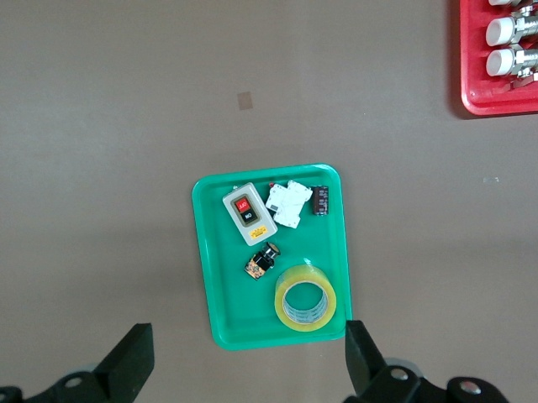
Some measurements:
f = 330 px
the tape at (311, 319) aperture needed	108 millimetres.
the green tray physical width	265 millimetres.
the green tray camera distance	635 millimetres.
